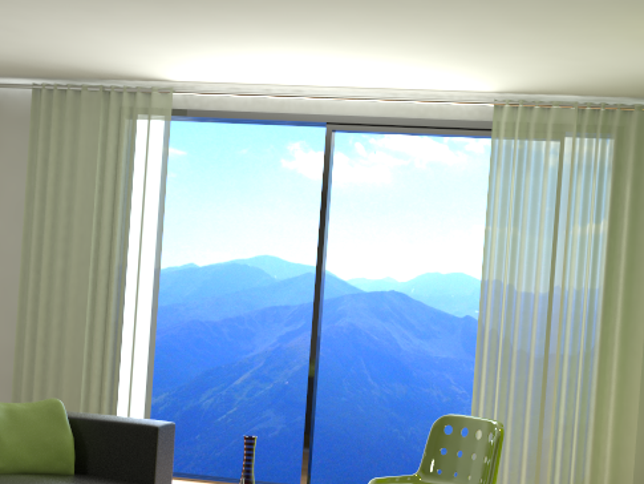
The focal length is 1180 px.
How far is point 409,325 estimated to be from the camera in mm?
13794

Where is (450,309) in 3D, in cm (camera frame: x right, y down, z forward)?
(151, 78, 1372)

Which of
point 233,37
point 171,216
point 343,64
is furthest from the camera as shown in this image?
point 171,216

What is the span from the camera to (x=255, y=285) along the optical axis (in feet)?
45.6

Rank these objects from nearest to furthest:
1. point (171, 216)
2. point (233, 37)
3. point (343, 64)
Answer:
point (233, 37)
point (343, 64)
point (171, 216)

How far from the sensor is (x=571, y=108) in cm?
731

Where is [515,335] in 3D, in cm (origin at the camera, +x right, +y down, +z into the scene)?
(121, 58, 730)

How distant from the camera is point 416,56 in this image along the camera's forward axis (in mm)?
6554

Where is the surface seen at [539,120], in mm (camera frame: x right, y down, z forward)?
(1353, -751, 7359)

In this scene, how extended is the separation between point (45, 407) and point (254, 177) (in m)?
8.64

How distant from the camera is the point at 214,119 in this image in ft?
26.3

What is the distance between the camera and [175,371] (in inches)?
538

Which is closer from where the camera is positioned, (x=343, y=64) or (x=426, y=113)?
(x=343, y=64)

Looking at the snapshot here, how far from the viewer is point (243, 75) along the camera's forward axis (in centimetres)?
747

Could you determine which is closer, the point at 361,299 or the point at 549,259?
the point at 549,259

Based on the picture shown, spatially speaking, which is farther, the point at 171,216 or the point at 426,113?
the point at 171,216

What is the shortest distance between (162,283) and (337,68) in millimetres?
7016

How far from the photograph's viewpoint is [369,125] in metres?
7.76

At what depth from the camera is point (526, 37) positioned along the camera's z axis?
5.93m

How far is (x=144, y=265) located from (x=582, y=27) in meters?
3.47

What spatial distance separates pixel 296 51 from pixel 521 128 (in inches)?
62.6

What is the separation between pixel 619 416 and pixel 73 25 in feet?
12.8

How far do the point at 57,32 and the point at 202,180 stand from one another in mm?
7194
